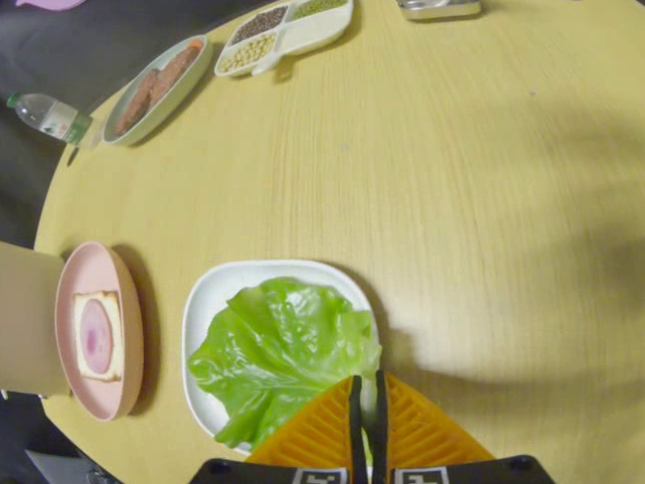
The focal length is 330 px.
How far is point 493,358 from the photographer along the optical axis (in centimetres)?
14.0

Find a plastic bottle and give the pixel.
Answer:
(49,116)

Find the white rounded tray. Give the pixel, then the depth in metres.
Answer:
(206, 303), 0.220 metres

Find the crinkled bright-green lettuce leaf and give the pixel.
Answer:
(275,350)

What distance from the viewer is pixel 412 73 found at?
0.704 ft

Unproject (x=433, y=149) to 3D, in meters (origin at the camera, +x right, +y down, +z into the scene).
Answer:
(0.068, -0.068, 0.189)

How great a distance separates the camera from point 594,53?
0.154 meters

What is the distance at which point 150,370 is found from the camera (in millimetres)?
247

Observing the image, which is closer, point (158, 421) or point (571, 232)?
point (571, 232)

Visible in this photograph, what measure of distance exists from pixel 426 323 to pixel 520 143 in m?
0.138

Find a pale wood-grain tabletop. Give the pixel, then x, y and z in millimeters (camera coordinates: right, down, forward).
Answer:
(527, 184), at (115, -40, 157)

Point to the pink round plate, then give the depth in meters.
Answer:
(126,383), 0.221 meters

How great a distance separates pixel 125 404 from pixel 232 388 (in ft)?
0.528

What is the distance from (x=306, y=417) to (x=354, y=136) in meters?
0.197

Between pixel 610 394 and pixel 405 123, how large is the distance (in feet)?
0.763

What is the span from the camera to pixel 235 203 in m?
0.247

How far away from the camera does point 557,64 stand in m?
0.167

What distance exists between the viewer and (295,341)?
16.7cm

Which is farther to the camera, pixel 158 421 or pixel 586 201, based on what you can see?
pixel 158 421

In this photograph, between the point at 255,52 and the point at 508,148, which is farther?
the point at 255,52

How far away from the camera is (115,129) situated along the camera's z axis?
389mm

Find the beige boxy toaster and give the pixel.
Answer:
[13,315]

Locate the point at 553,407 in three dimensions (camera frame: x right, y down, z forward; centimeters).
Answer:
(11.6, 10.0, 11.6)
